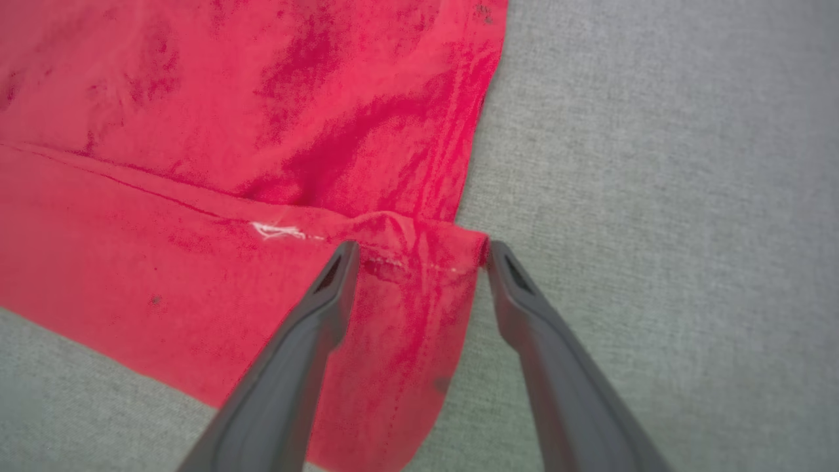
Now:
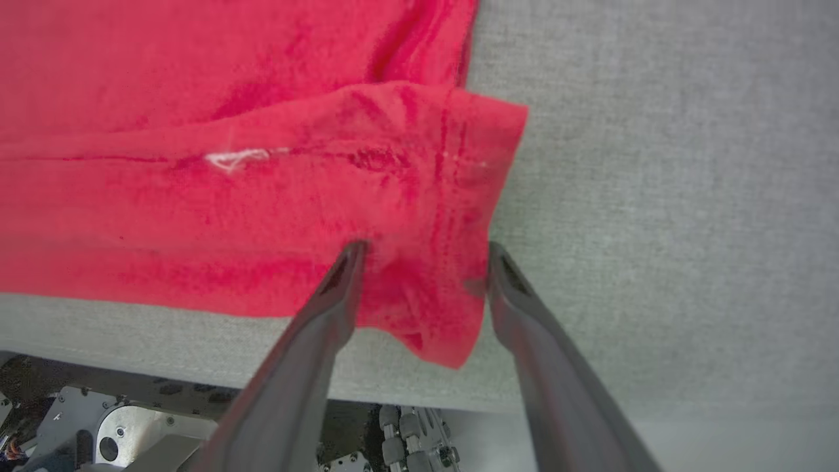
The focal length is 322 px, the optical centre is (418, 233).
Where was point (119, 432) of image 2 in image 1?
out of view
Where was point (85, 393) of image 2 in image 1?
out of view
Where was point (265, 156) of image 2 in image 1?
moved
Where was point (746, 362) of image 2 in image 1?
out of view
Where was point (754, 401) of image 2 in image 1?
out of view
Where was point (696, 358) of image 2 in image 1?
out of view
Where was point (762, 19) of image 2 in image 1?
[734, 408]
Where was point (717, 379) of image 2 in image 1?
out of view
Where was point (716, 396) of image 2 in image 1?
out of view
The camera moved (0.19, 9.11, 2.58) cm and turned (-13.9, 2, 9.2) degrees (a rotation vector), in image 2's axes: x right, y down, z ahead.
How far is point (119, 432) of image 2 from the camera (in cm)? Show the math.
In image 1: out of view, so can't triangulate
Estimated depth: about 32.9 cm
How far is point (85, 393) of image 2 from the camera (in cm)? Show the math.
In image 1: out of view, so can't triangulate
Estimated depth: about 33.3 cm
